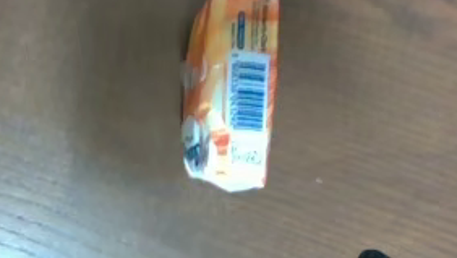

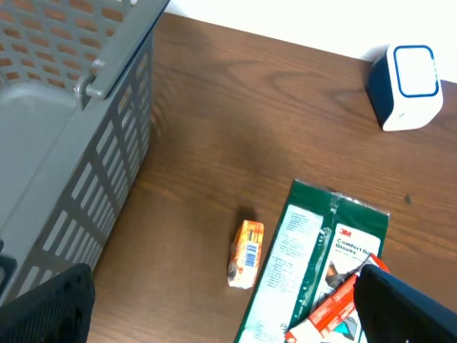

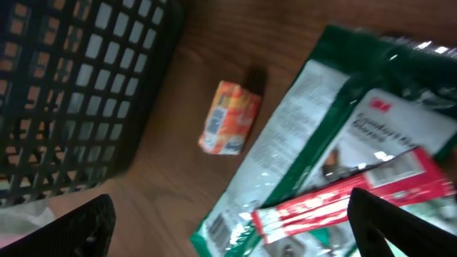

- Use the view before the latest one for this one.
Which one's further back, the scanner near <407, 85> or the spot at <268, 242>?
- The scanner near <407, 85> lies farther out.
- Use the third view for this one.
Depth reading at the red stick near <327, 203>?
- 7.4 inches.
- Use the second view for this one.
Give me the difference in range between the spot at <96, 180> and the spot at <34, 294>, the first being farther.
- By about 6.5 inches.
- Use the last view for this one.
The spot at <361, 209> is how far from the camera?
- It's roughly 3.4 inches from the lens.
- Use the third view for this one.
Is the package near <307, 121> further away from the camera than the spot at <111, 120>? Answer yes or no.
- no
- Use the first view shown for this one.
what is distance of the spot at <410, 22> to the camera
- 10.8 inches from the camera.
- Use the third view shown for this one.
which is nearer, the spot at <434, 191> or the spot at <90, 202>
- The spot at <90, 202> sits closer.
